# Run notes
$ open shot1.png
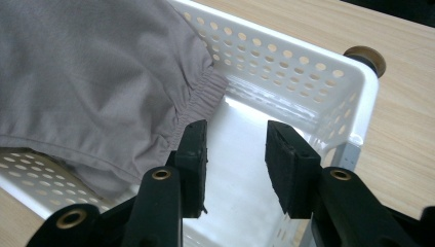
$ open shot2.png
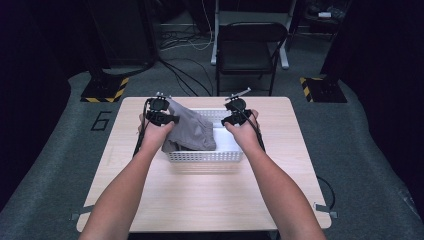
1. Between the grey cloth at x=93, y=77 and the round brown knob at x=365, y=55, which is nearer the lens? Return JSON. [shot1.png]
{"estimate": "grey cloth"}
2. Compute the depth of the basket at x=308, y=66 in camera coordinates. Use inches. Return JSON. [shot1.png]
{"estimate_in": 7.8}
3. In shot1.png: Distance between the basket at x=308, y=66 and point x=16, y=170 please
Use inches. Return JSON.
{"estimate_in": 10.4}
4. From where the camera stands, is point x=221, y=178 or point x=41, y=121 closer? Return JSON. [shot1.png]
{"estimate": "point x=41, y=121"}
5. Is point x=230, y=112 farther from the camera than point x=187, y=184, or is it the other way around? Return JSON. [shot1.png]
{"estimate": "point x=230, y=112"}
